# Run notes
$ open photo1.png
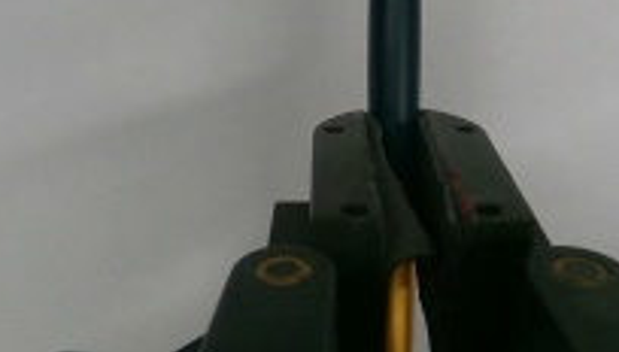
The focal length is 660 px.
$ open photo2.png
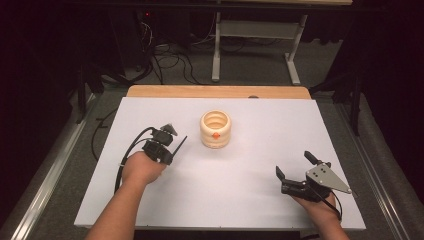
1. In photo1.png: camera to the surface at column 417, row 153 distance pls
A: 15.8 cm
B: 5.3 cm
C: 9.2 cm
C: 9.2 cm
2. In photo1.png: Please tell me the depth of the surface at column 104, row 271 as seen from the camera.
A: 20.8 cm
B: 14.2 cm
B: 14.2 cm
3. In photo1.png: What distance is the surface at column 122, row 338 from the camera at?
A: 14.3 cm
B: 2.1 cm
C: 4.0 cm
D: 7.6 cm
A: 14.3 cm
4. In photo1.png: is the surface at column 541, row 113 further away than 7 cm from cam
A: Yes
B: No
A: Yes
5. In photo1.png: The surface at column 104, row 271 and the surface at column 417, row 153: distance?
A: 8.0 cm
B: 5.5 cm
A: 8.0 cm
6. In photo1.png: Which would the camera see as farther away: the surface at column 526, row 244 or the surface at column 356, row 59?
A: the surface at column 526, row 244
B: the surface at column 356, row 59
B: the surface at column 356, row 59
